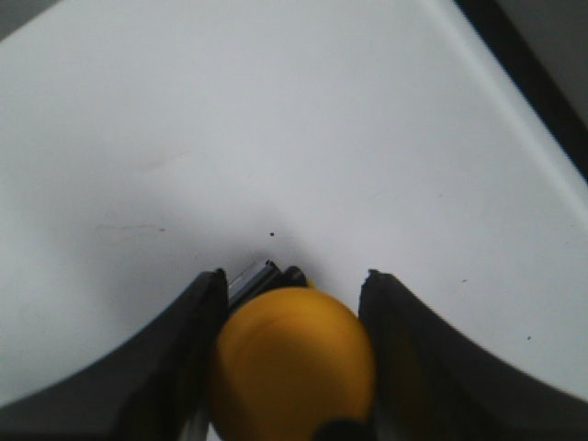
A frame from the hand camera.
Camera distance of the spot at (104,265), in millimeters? 174 mm from the camera.
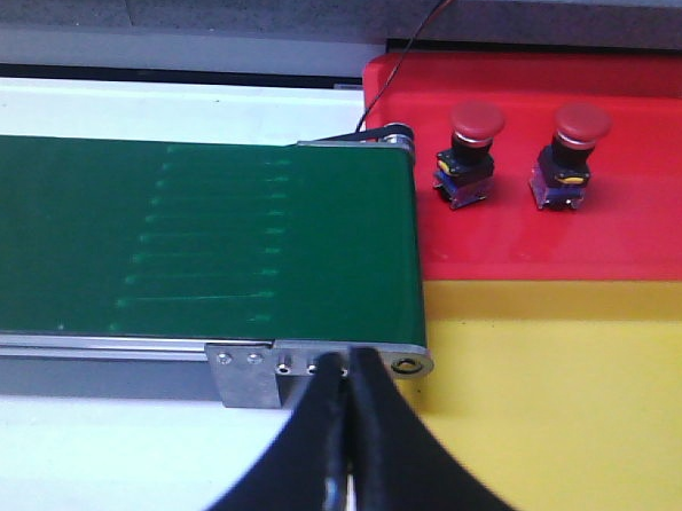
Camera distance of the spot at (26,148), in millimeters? 364 mm from the camera.
